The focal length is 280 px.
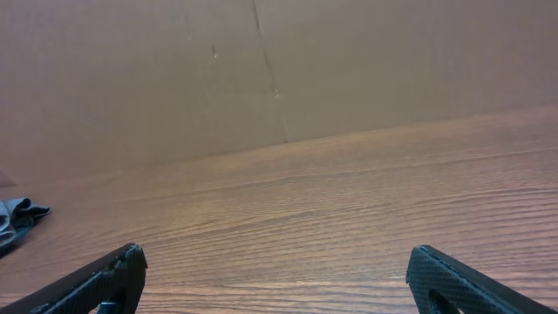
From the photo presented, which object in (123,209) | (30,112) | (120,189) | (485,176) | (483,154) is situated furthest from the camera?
(30,112)

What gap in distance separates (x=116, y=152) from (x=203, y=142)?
9.62 inches

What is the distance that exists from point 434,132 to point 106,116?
72.3 centimetres

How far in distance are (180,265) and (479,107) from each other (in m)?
0.609

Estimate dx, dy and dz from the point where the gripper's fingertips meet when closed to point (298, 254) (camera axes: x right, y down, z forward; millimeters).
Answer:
(27, 84, 246)

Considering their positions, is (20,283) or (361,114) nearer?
(20,283)

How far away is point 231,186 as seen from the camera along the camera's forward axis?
531mm

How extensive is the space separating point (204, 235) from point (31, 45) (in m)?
0.583

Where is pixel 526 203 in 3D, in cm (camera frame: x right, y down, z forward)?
(29.3, 5.6, 32.8)

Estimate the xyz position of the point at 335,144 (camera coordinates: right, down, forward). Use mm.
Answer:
(122, -24, 587)

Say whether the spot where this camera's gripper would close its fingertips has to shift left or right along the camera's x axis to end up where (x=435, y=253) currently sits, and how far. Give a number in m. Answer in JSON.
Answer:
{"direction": "right", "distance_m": 0.047}

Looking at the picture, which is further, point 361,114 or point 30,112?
point 30,112

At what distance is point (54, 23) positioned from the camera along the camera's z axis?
574 mm

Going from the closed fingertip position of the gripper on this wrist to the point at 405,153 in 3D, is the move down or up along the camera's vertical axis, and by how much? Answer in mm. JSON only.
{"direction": "up", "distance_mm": 38}

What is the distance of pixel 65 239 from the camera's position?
49.6 cm

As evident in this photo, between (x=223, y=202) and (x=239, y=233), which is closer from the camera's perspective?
(x=239, y=233)

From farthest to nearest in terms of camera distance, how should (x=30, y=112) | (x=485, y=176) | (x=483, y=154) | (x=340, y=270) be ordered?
1. (x=30, y=112)
2. (x=483, y=154)
3. (x=485, y=176)
4. (x=340, y=270)

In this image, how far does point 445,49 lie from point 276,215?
1.414ft

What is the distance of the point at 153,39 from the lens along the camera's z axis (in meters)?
0.570

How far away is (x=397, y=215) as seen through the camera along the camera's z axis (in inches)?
14.22

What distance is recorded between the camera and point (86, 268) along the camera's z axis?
0.238ft

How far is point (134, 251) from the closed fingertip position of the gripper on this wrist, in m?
0.045

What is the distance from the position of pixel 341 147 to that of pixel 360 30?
0.723ft

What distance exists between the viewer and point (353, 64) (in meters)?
0.550

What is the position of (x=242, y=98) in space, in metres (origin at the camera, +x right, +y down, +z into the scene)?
(-0.073, -0.123, 0.612)

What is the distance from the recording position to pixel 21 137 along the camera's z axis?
740 millimetres

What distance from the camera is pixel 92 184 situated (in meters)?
0.701
